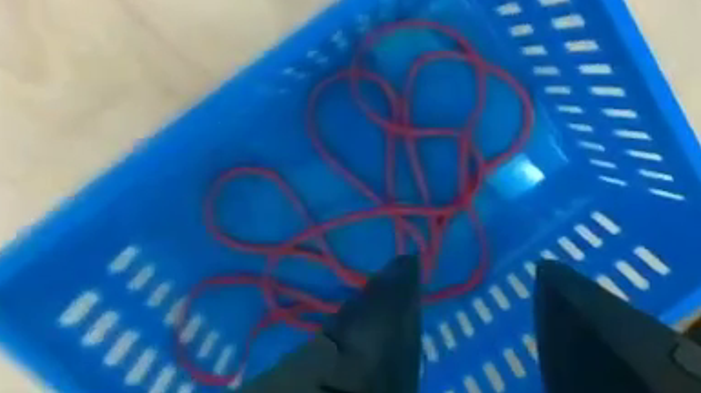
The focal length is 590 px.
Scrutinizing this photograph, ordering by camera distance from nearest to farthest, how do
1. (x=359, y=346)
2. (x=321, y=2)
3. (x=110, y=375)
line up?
(x=359, y=346), (x=110, y=375), (x=321, y=2)

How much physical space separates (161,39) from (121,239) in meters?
0.058

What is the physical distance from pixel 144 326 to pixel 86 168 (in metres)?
0.051

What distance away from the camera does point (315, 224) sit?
0.190m

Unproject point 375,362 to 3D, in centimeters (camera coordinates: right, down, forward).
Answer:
(0.3, 1.9, 6.7)

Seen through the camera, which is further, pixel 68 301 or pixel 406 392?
pixel 68 301

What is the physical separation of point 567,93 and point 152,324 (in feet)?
0.439

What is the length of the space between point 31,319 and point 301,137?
8.2 centimetres

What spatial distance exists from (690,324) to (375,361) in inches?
7.66

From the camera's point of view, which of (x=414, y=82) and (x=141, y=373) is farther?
(x=414, y=82)

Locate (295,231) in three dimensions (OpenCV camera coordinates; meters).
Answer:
(-0.016, 0.011, 0.191)

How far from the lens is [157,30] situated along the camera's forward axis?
0.174 metres

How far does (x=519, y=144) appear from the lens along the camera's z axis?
0.186 m

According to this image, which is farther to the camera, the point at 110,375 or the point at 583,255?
the point at 583,255

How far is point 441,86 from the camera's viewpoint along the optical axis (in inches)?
7.06

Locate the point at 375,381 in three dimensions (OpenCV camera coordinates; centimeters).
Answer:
(0.3, 1.9, 6.3)

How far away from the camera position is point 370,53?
175 millimetres

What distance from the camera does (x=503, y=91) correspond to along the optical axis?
18.1 centimetres

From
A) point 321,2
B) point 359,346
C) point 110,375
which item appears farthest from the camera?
point 321,2

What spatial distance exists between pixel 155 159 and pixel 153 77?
0.061 metres

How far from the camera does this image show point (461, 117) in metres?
0.182

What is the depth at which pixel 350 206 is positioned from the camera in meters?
0.189

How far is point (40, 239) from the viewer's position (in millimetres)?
129
